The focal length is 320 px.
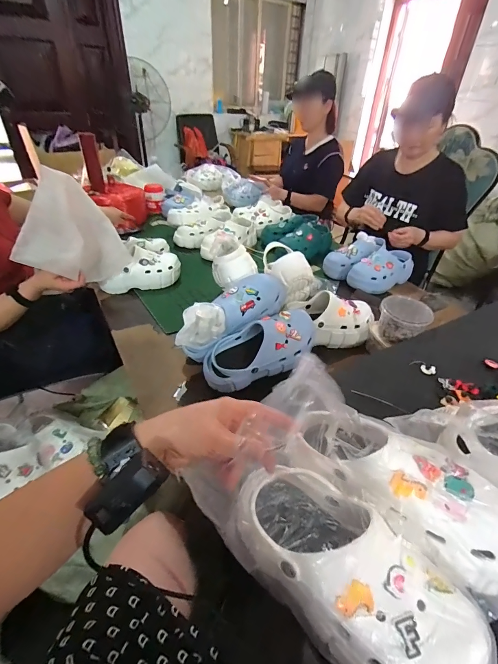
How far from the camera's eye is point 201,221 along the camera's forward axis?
122.4 cm

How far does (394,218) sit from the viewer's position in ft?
4.06

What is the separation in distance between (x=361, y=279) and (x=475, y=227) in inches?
60.15

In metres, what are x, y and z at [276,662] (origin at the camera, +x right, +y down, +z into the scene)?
(0.036, 0.440, 0.430)

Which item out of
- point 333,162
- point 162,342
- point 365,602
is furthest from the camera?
point 333,162

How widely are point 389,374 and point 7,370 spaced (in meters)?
1.02

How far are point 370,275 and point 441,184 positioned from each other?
1.581ft

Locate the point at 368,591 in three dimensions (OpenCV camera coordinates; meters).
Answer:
(0.103, 0.223, 0.278)

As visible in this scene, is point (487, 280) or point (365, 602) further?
point (487, 280)

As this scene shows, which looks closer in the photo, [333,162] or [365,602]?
[365,602]

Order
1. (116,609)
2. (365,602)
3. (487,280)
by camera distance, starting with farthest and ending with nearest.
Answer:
1. (487,280)
2. (116,609)
3. (365,602)

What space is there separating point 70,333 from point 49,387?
0.679 ft

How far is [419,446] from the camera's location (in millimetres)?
358

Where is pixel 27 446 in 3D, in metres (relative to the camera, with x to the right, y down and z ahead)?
(-0.459, 0.238, 0.669)

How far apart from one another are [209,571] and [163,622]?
83mm

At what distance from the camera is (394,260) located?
105.7 centimetres

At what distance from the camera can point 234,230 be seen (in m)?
1.18

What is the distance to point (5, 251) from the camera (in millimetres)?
791

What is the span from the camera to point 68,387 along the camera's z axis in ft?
3.47

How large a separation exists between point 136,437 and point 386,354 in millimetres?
554

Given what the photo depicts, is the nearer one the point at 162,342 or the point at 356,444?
the point at 356,444

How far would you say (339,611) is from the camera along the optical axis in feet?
0.91

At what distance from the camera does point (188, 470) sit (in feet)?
1.13
